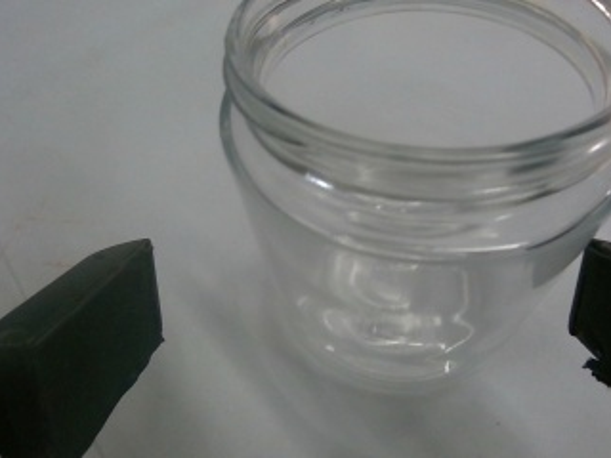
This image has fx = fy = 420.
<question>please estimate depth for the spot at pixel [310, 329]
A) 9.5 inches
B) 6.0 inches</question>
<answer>B) 6.0 inches</answer>
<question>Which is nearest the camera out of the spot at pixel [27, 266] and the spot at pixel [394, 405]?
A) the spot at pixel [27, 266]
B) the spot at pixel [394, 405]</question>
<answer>B) the spot at pixel [394, 405]</answer>
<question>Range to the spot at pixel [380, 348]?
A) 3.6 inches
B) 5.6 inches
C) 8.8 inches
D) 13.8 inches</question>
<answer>B) 5.6 inches</answer>
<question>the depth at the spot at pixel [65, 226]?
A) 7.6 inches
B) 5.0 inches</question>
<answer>A) 7.6 inches</answer>
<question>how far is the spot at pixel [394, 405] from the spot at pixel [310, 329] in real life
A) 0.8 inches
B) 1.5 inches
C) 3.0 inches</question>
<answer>B) 1.5 inches</answer>
